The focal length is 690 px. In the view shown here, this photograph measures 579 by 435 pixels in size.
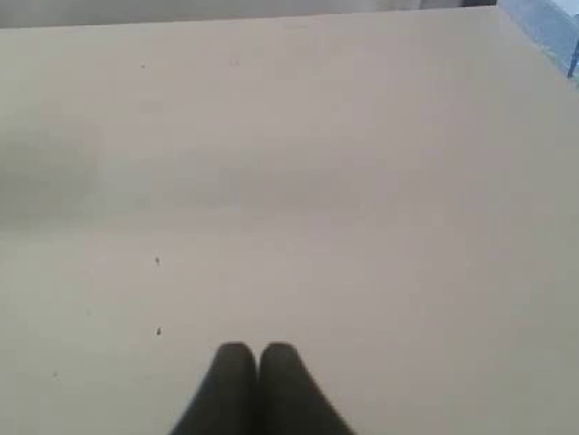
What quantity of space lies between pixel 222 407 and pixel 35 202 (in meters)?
0.394

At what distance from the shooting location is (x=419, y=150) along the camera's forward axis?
516mm

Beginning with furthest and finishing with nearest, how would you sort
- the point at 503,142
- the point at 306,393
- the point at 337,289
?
the point at 503,142, the point at 337,289, the point at 306,393

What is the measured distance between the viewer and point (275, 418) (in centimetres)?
9.0

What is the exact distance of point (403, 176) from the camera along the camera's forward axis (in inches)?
19.21

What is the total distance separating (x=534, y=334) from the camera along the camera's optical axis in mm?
361

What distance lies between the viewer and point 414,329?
1.188ft

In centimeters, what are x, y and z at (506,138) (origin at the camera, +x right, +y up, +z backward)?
(16.2, 5.9, -53.5)

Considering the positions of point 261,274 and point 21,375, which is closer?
point 21,375

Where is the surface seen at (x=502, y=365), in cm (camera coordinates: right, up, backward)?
(10.2, -7.2, -34.3)

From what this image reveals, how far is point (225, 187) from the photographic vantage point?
1.547 feet

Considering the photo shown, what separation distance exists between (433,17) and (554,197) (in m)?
0.353

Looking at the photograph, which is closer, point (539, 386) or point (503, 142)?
point (539, 386)

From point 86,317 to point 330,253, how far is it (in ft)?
0.477

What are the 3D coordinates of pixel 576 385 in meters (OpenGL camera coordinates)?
(0.133, -0.078, -0.335)

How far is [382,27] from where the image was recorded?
0.733 m

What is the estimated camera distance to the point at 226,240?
1.380ft

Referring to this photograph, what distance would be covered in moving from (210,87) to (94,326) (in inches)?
11.92

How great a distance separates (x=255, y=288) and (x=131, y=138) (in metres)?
0.203

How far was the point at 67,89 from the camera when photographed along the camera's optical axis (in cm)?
59.7

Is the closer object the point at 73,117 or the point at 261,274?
the point at 261,274

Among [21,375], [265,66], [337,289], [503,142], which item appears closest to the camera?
[21,375]

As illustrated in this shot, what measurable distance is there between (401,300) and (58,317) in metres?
0.185
